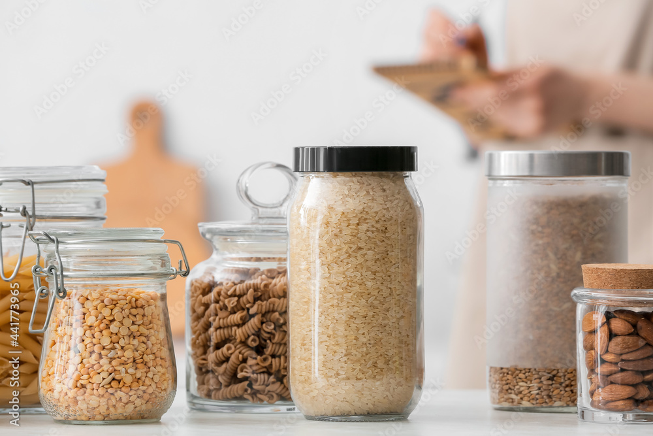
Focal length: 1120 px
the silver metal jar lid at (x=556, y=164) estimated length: 5 inches.
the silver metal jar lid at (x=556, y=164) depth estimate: 35 inches.
